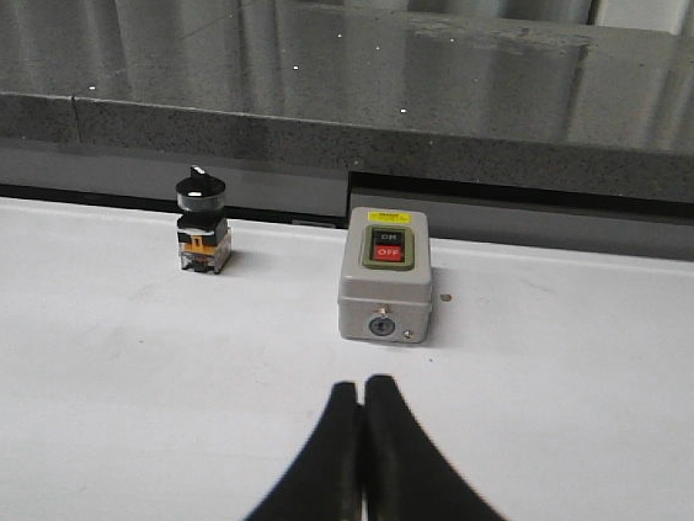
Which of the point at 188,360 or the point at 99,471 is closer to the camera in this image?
the point at 99,471

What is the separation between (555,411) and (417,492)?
29.9 centimetres

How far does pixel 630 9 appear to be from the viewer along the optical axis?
0.981 m

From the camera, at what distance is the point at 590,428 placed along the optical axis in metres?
0.337

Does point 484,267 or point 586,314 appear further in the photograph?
point 484,267

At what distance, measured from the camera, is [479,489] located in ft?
0.979

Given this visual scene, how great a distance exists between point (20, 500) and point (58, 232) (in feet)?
0.866

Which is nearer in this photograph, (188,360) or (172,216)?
(188,360)

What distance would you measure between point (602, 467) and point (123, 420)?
0.251m

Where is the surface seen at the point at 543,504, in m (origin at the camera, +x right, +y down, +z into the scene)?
(0.095, 0.117, 0.293)

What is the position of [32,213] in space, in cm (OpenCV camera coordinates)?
(-26.3, -3.9, 51.7)

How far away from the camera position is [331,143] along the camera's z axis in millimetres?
477

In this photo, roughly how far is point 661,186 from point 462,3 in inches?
26.85

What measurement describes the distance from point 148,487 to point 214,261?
18.8 centimetres

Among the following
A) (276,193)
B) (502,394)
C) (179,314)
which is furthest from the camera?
(276,193)

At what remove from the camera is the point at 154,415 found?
0.329m

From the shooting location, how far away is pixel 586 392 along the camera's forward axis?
362 mm

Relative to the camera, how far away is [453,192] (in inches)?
20.05

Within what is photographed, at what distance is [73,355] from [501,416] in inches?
10.00

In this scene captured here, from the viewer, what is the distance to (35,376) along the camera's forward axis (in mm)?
350

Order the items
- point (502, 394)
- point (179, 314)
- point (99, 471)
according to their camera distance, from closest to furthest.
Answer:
1. point (99, 471)
2. point (502, 394)
3. point (179, 314)

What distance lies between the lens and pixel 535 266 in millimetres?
487

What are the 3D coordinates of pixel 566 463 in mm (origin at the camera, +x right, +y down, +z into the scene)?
(114, 105, 314)
